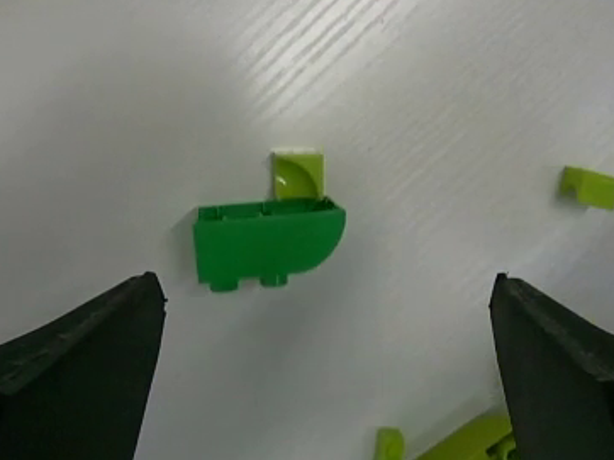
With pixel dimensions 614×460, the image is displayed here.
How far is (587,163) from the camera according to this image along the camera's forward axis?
25.0 centimetres

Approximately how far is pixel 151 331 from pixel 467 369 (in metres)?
0.150

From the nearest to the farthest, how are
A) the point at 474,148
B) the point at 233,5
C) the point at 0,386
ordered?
the point at 0,386
the point at 233,5
the point at 474,148

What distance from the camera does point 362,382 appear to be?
0.253 m

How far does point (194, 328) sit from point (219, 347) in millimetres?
11

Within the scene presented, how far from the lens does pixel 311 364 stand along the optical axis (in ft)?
0.817

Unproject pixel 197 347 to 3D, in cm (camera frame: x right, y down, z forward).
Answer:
(-3.9, 4.2, 24.2)

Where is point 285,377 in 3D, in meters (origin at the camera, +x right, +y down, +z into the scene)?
(-0.007, 0.054, 0.249)

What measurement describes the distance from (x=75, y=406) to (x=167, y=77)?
0.139 meters

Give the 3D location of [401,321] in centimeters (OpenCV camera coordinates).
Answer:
(3.6, 3.5, 25.1)

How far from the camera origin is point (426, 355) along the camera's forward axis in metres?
0.255

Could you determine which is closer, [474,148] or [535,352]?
[535,352]

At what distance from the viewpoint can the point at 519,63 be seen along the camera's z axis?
0.238m

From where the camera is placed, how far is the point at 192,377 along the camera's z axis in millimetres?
244

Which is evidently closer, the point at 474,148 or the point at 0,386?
the point at 0,386

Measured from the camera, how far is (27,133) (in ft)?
0.724

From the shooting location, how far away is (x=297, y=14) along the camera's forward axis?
0.737 ft

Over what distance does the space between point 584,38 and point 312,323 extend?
0.147 meters

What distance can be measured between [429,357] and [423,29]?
0.123 meters

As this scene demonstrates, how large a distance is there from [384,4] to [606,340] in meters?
0.161

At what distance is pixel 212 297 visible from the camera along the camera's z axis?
0.785ft

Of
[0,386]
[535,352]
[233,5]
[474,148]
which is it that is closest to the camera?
[0,386]

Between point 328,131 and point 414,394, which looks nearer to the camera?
point 328,131
